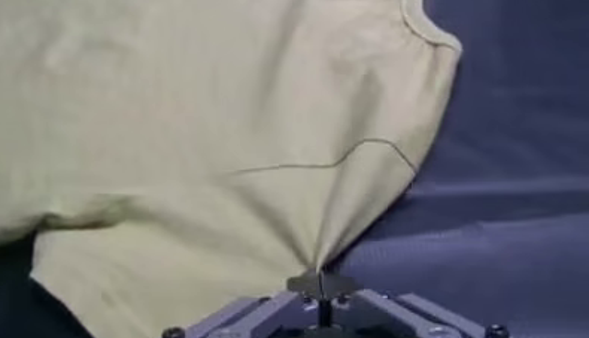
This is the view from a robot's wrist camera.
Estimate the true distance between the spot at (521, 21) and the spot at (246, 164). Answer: about 25.8 cm
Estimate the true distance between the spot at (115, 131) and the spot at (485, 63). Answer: about 26.5 cm
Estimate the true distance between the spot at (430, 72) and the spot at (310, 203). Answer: about 14.3 cm
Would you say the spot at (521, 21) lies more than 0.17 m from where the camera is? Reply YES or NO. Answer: YES
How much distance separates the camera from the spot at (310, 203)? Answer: about 27.1 cm
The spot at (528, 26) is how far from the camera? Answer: about 38.5 cm
